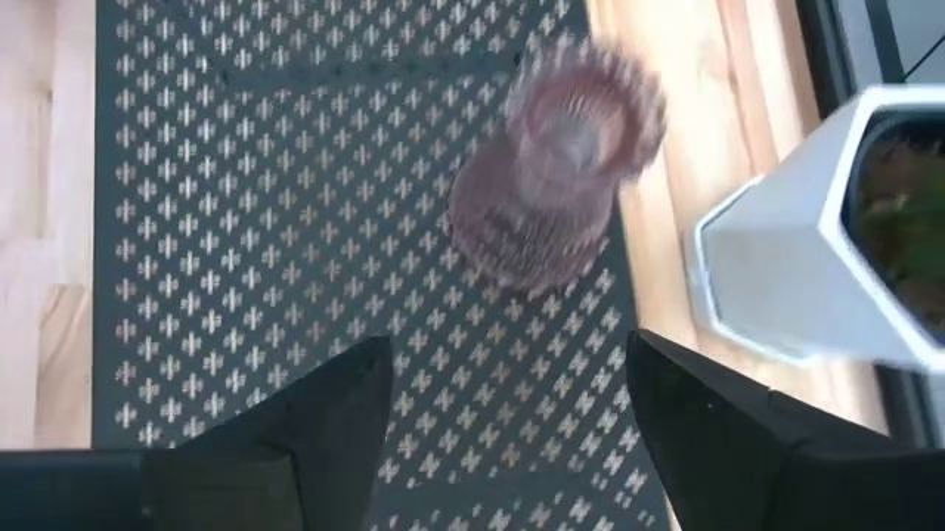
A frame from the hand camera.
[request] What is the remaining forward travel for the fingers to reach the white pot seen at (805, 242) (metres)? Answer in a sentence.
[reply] To be level with the white pot seen at (805, 242), the gripper must still advance 0.118 m.
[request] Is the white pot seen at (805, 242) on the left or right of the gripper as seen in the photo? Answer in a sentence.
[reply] The white pot seen at (805, 242) lies to the gripper's right.
